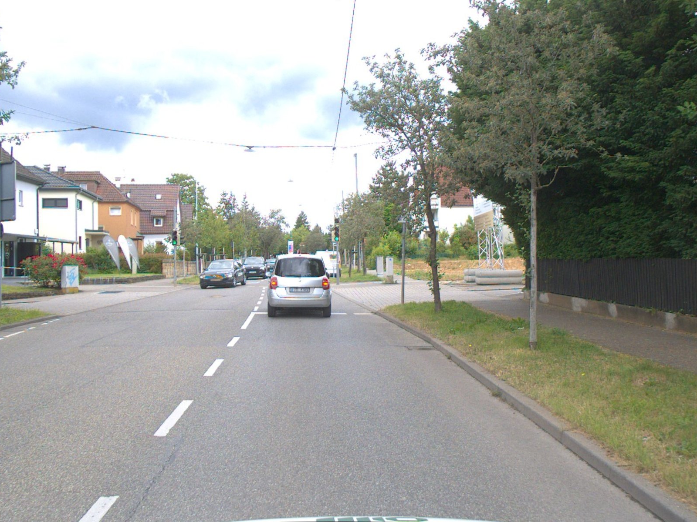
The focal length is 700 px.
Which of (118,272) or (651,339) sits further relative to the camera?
(118,272)

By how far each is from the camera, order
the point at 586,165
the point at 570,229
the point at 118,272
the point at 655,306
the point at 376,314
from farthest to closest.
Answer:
1. the point at 118,272
2. the point at 376,314
3. the point at 570,229
4. the point at 586,165
5. the point at 655,306

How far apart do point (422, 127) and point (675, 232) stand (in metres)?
6.03

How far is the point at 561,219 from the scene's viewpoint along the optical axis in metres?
17.2

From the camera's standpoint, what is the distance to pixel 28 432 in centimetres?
617

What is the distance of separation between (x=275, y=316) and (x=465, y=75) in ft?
31.0

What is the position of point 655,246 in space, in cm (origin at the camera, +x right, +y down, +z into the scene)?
(552, -24, 1276)

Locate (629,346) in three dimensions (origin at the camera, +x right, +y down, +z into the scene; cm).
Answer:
(400, 116, 1012)

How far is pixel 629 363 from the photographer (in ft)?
27.1

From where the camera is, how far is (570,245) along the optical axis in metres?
16.7

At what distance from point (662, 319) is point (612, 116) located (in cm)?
355

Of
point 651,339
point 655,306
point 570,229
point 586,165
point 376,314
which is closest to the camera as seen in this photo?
point 651,339

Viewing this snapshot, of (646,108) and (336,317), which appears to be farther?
(336,317)

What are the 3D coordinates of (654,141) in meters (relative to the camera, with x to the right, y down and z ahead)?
(5.13, -1.92, 11.85)

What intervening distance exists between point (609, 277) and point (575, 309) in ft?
6.40

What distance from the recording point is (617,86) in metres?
11.8

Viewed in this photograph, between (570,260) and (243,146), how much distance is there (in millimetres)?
17336

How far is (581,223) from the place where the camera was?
16.0 m

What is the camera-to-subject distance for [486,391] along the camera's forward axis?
8272 mm

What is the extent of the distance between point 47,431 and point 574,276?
44.0 feet

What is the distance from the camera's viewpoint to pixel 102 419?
259 inches

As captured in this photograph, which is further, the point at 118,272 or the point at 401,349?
the point at 118,272

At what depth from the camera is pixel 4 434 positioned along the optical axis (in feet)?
20.1
